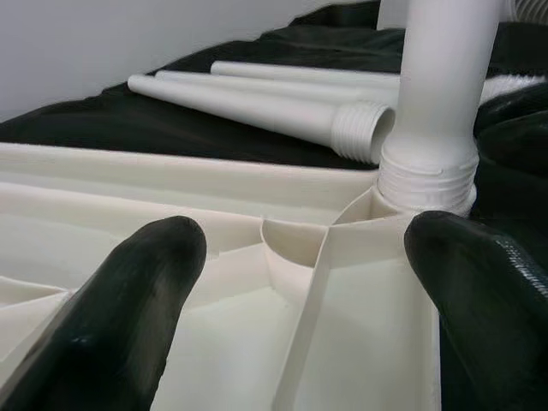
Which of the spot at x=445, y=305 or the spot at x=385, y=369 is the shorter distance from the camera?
The spot at x=445, y=305
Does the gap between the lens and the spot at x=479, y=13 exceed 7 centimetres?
Yes
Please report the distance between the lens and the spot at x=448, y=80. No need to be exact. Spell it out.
Sixteen centimetres
